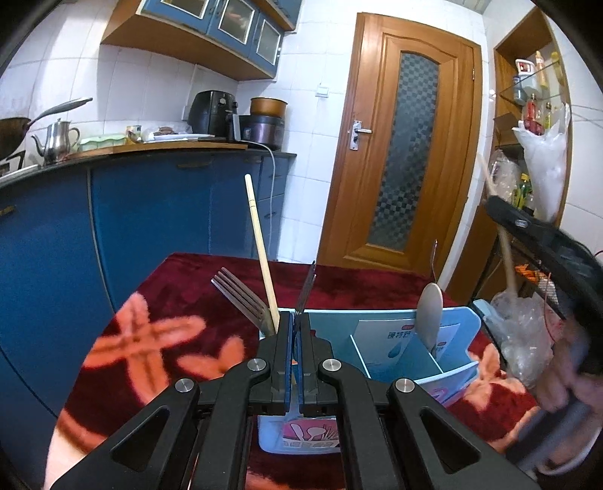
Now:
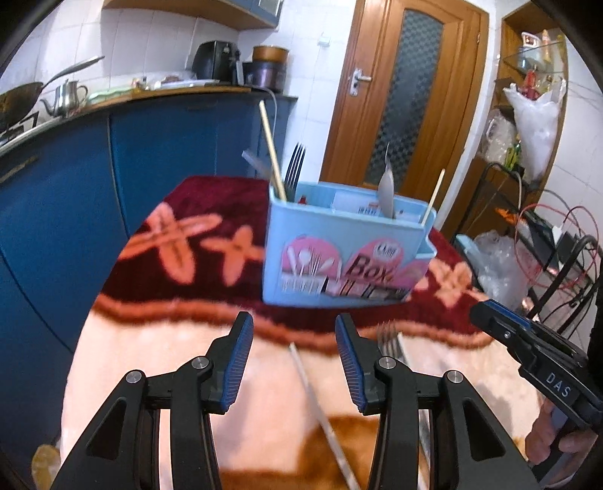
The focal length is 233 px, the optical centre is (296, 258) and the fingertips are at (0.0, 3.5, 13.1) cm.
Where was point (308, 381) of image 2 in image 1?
out of view
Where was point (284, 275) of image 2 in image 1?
[286, 439]
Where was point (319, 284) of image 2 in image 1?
[333, 443]
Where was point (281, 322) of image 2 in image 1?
[284, 483]
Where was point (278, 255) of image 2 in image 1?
[278, 421]
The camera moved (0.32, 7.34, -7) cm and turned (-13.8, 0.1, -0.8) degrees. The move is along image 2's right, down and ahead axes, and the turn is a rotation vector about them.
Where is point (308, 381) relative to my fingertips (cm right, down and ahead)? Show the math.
Match in image 1: out of view, so can't triangulate
Depth ≈ 17.7 cm
Right of the camera ≈ 1.0 cm
Down from the camera ≈ 10.4 cm
Offset = (right, down, depth) - fingertips = (1.0, 10.4, 17.7) - (0.0, 3.5, 13.1) = (1.0, 6.9, 4.6) cm
If I closed now, would that point be between the fingertips? no
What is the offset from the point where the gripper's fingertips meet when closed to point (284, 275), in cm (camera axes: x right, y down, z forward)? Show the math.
Match in image 1: (286, 439)
Lens distortion: too large to triangulate
Depth ≈ 21.8 cm
Right of the camera = (x - centre x) * depth / focal length = (284 - 296) * 21.8 / 233 = -1.1 cm
Down from the camera = (y - centre y) * depth / focal length = (275 - 258) * 21.8 / 233 = 1.6 cm
Offset = (right, down, depth) - fingertips = (-1.1, 1.6, 21.8) - (0.0, 3.5, 13.1) = (-1.1, -1.9, 8.7) cm
If I closed now, would that point be between the fingertips? no
